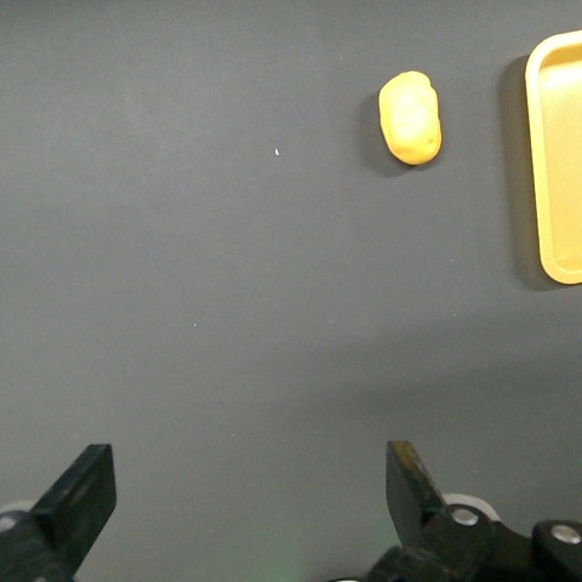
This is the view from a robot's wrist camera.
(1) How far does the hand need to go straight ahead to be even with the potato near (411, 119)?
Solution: Around 333 millimetres to go.
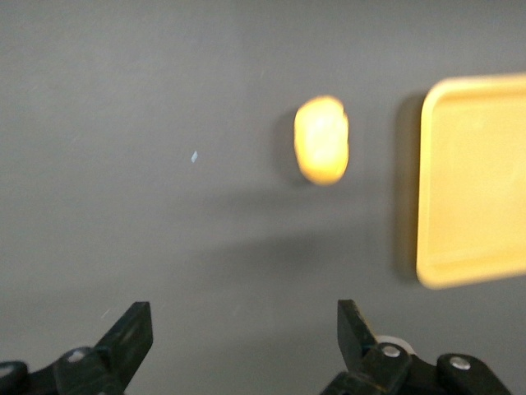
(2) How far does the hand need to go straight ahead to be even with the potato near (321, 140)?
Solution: Around 190 millimetres to go.
